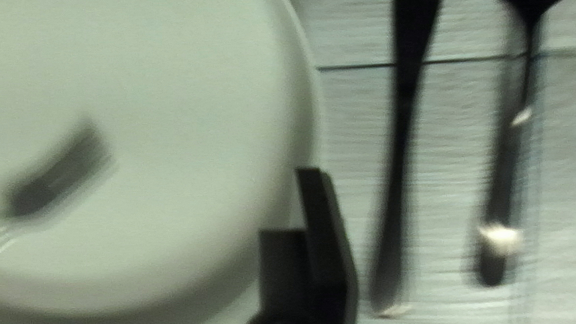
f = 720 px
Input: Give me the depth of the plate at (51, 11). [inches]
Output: 13.2
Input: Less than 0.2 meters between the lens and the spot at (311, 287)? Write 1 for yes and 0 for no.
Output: 1
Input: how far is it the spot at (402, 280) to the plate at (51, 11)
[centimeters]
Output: 21.4
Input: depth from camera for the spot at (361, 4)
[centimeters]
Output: 32.6
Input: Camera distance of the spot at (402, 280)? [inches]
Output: 14.3
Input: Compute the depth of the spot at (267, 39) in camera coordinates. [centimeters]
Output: 33.1
